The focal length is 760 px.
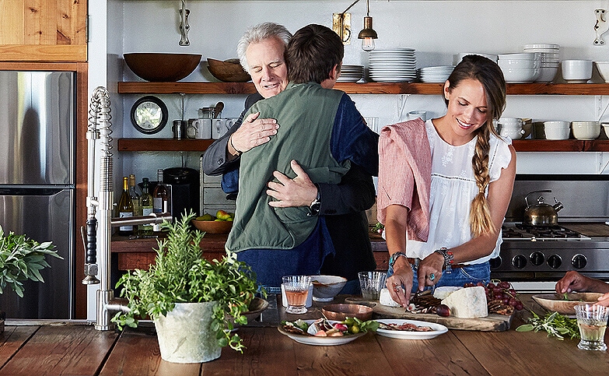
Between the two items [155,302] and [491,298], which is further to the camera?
[491,298]

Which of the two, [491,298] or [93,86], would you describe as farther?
[93,86]

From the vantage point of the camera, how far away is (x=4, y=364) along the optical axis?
5.53 feet

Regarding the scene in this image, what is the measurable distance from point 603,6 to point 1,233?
12.4 ft

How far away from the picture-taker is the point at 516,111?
4.51 meters

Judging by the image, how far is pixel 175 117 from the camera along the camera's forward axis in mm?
4426

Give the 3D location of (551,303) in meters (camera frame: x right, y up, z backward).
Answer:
(0.69, -0.32, -2.12)

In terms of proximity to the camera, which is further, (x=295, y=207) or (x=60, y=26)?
(x=60, y=26)

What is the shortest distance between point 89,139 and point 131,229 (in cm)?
208

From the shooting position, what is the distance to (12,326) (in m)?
2.00

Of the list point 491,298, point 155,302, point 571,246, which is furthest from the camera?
point 571,246

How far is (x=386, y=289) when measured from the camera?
6.97ft

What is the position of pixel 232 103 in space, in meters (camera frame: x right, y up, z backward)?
(-0.42, 0.49, -4.44)

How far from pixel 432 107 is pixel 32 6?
2.28 meters

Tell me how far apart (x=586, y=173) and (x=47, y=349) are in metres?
3.62

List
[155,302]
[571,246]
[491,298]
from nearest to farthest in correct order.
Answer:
[155,302]
[491,298]
[571,246]

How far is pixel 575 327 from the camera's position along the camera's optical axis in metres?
1.95

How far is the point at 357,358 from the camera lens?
1.73 m

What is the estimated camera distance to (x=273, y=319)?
2.05 metres

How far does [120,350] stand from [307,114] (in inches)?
37.3

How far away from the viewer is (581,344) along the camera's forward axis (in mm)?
1844

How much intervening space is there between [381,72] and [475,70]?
187 cm

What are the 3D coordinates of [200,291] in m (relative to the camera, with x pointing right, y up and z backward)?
(-0.23, -0.23, -1.68)
